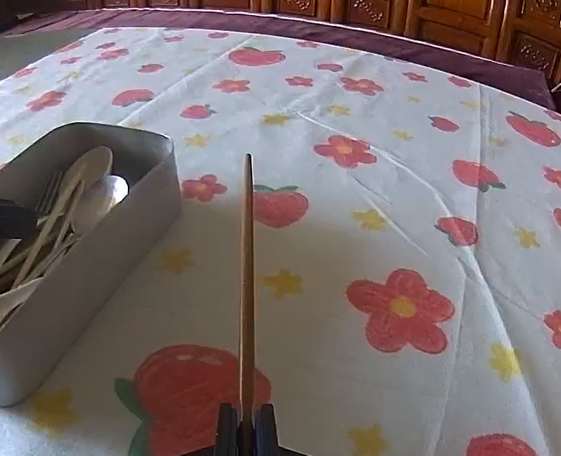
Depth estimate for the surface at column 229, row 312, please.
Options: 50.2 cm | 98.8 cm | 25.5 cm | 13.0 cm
25.5 cm
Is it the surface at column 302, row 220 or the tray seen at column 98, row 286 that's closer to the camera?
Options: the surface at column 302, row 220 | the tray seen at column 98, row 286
the tray seen at column 98, row 286
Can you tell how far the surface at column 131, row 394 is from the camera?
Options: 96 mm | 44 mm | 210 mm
210 mm
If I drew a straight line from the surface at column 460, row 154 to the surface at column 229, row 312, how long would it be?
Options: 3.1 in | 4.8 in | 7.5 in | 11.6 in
11.6 in
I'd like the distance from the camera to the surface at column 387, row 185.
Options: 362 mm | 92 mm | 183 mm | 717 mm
362 mm
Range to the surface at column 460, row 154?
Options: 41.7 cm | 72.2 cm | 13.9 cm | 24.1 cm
41.7 cm
